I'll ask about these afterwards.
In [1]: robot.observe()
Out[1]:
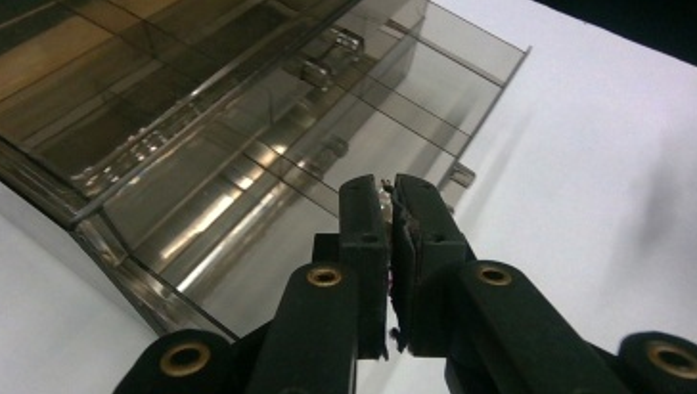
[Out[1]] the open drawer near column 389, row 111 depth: 0.285 m
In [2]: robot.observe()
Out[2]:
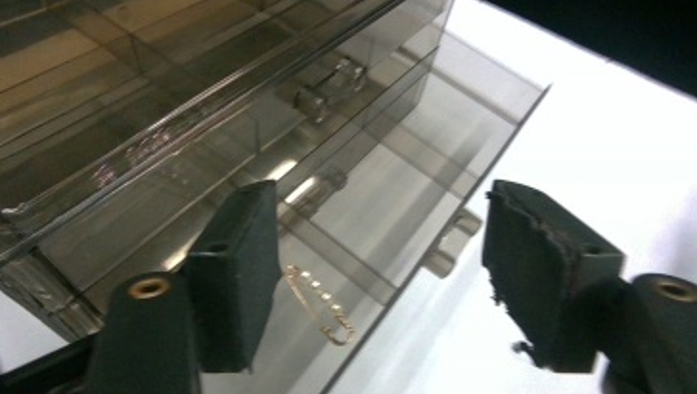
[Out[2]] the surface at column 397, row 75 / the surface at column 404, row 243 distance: 0.090 m
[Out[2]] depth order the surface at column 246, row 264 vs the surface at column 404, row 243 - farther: The surface at column 404, row 243
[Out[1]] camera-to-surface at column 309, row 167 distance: 0.229 m
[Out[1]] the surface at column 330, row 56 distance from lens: 0.173 m
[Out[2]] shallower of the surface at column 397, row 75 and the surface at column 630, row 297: The surface at column 630, row 297
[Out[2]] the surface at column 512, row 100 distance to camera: 0.236 m
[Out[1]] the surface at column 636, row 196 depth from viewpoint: 0.271 m
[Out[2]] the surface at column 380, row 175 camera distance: 0.252 m
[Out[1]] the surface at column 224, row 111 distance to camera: 0.137 m
